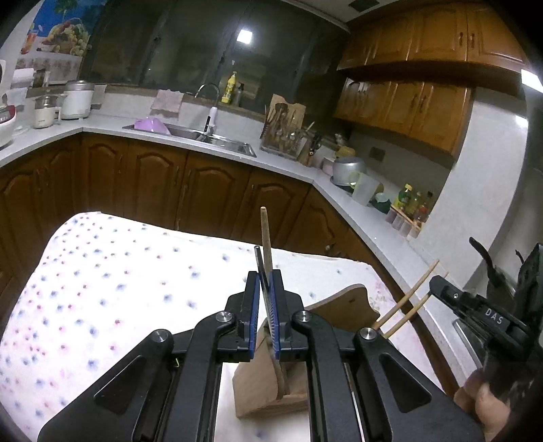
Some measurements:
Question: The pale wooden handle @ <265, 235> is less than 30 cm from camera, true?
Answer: yes

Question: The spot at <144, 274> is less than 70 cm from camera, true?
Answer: yes

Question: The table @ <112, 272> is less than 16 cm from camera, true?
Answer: no

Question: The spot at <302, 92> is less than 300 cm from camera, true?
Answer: yes

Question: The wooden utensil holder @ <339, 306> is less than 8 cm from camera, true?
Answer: no

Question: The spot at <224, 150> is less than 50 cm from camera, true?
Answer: no

